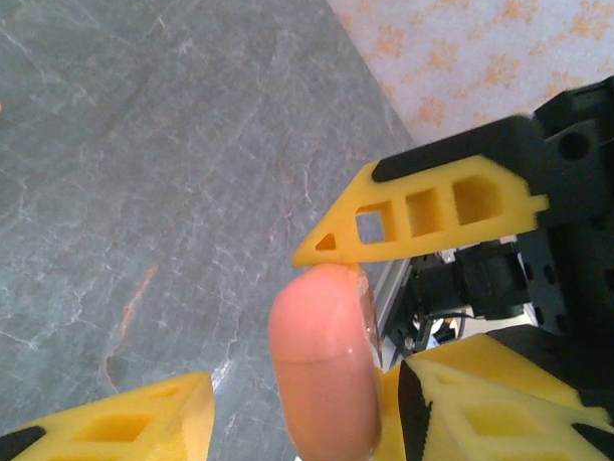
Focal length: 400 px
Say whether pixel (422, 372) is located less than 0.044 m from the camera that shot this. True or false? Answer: False.
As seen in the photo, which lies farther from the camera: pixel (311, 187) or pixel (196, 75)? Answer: Pixel (311, 187).
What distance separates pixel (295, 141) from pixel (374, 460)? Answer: 0.389 m.
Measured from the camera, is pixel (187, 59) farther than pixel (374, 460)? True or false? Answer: True.
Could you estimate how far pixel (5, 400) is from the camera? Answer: 0.204 m.
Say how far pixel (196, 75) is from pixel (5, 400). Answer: 0.299 m.
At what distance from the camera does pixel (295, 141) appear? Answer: 0.455 m.
